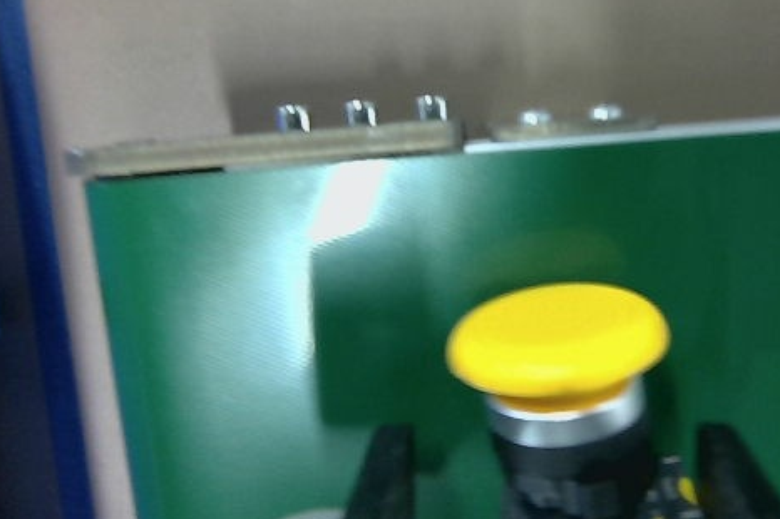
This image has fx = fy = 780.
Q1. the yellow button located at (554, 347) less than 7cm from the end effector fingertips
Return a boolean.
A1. true

